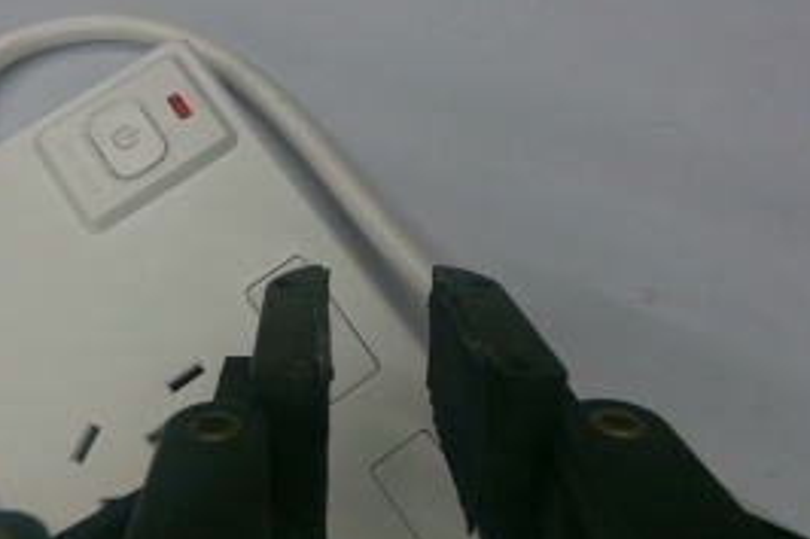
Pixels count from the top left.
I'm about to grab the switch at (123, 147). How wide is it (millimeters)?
13
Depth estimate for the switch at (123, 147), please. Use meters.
0.145
